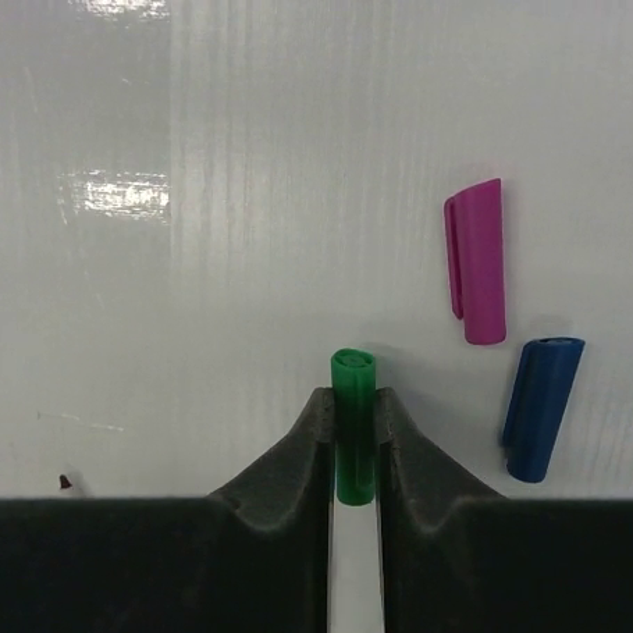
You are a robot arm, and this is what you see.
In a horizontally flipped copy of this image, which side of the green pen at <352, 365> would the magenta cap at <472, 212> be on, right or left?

left

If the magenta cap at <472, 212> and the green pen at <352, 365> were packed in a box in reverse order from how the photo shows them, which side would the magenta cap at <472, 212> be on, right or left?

left

